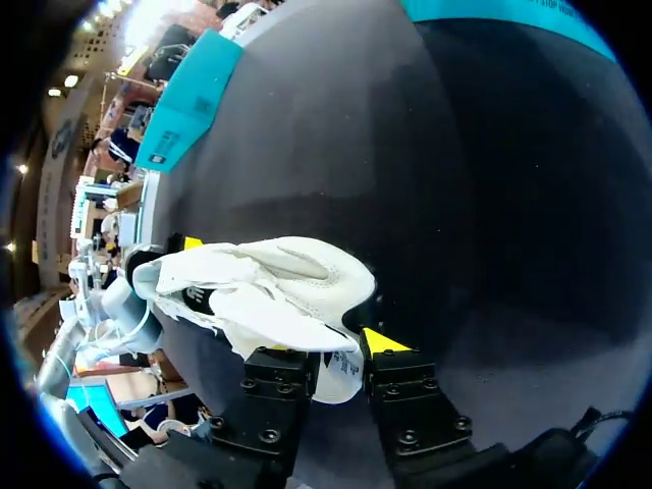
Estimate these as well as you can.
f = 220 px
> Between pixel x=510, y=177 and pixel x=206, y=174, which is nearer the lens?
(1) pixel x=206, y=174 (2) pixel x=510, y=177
2
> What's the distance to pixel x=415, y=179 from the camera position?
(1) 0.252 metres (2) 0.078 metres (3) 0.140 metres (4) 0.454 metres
3
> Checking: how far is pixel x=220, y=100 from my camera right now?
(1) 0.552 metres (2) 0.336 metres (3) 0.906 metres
2
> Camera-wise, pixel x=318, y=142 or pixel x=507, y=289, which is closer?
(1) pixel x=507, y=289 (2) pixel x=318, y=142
1
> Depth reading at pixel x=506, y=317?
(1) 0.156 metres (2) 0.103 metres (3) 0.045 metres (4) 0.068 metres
2
